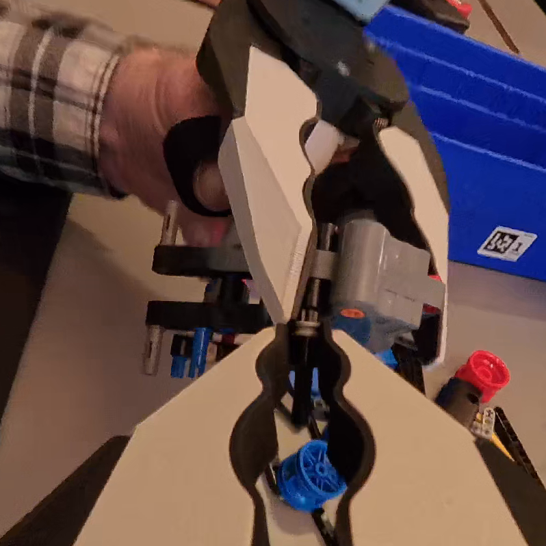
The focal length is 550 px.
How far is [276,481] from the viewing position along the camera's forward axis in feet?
0.870

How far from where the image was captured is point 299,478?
25.0cm

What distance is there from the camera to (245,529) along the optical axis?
7.1 centimetres

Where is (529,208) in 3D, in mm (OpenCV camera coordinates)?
(199, -44, 427)

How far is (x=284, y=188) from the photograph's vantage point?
15.8 centimetres

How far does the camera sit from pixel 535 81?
58.2 cm

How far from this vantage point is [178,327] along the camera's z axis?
172mm

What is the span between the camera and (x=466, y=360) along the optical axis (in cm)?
38.6

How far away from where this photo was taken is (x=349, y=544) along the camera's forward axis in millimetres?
68

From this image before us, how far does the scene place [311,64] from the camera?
214 millimetres
